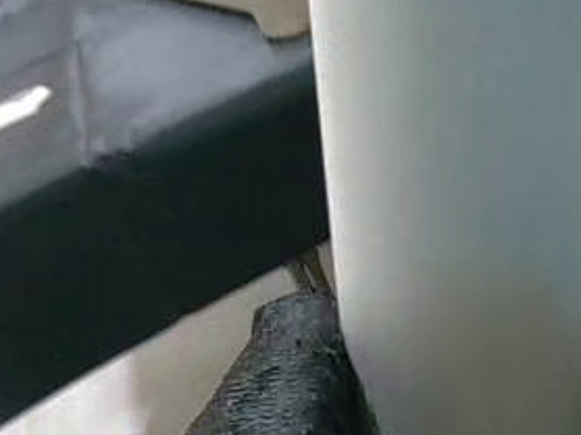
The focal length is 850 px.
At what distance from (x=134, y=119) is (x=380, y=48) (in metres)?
0.484

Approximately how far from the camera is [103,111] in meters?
0.576

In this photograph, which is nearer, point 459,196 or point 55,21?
point 459,196

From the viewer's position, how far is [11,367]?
0.529 metres

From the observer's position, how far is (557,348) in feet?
0.235

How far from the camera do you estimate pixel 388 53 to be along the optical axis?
0.069 m

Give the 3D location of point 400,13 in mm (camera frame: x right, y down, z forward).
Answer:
(9, -16, 68)

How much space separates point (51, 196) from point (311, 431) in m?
0.453

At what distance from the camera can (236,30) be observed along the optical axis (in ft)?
1.976

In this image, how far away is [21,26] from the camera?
0.893 m

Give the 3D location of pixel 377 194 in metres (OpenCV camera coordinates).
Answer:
(0.008, -0.002, 0.073)

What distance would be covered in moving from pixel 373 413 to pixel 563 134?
0.105ft

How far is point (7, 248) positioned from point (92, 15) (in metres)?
0.359

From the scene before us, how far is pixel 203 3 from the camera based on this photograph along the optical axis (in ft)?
2.254

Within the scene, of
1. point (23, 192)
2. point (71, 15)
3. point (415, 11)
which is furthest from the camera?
point (71, 15)

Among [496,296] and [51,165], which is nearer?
[496,296]

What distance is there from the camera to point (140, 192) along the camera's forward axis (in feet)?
1.655

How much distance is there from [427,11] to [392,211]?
1.7 centimetres

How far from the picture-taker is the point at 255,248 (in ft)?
1.718

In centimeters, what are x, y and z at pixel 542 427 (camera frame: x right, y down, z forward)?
(2.3, 1.9, 7.4)

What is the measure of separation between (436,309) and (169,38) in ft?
1.974

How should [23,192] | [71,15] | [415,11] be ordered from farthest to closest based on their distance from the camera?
[71,15]
[23,192]
[415,11]

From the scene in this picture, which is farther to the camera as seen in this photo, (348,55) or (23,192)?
(23,192)
